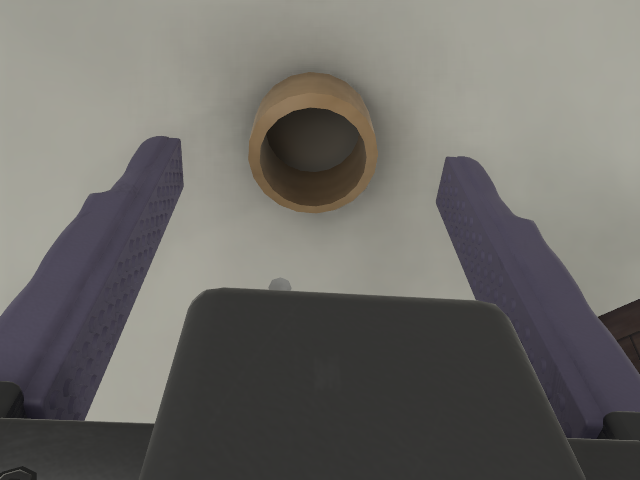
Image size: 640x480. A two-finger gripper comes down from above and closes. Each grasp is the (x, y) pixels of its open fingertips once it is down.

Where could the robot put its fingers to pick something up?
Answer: [[225, 136], [402, 132]]

